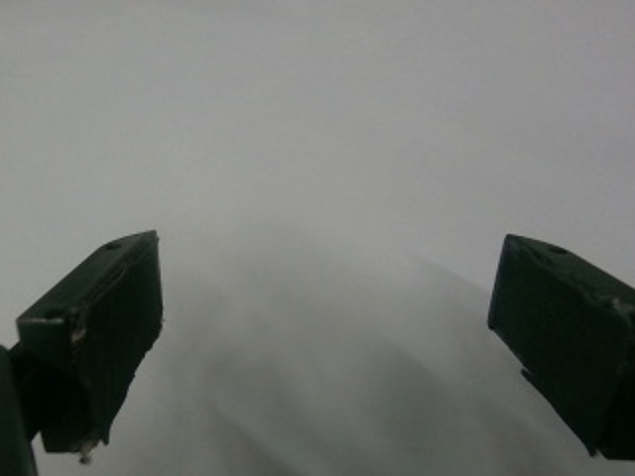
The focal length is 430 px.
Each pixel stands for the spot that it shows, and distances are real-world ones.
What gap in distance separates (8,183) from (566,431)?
0.207 meters

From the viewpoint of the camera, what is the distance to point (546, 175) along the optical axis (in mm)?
180

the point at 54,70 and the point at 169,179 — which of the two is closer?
the point at 169,179

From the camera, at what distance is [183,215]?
0.514 ft

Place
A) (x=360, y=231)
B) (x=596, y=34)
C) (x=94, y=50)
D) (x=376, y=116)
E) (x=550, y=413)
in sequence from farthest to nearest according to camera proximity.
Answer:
(x=596, y=34)
(x=94, y=50)
(x=376, y=116)
(x=360, y=231)
(x=550, y=413)

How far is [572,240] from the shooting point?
160 millimetres

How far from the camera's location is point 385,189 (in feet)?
0.559

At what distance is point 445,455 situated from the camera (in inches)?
4.43

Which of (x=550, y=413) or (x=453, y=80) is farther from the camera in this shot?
(x=453, y=80)

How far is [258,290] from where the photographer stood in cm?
13.9

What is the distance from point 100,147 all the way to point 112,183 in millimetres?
24

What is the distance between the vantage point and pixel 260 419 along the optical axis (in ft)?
0.376

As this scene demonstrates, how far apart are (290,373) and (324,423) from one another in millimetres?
16

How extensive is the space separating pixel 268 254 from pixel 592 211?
4.80 inches

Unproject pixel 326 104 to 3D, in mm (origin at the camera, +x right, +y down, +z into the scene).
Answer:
(4, -63, 203)

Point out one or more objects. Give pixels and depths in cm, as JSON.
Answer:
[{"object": "white table sheet", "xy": [310, 119], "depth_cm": 19.5}]

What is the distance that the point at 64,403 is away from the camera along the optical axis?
6.2 centimetres

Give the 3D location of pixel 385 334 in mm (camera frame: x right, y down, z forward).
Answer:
(20, 29, 132)
